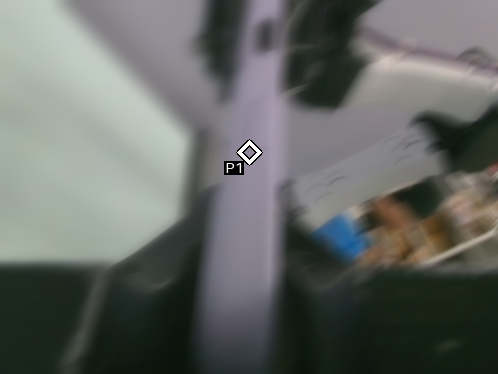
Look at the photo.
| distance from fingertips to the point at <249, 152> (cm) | 5 |
